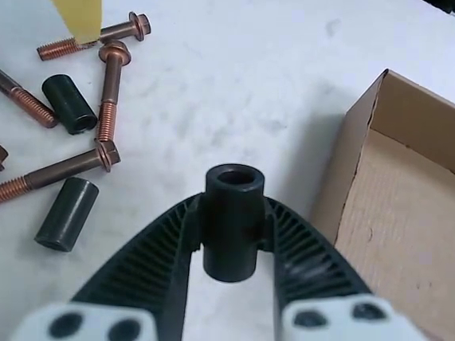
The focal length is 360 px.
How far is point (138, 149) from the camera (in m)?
0.22
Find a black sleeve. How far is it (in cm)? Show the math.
Location: (233, 226)
Edge pixels: (230, 164), (236, 281)
Apparent size = sqrt((236 - 230)**2 + (281 - 164)**2) = 117 px
Real size ~ 4.0 cm
Distance = focal length * real size / apparent size = 360 * 4.0 / 117 = 12.3 cm
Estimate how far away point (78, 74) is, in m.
0.24
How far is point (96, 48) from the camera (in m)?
0.25
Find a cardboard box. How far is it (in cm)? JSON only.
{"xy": [415, 198], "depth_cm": 25.2}
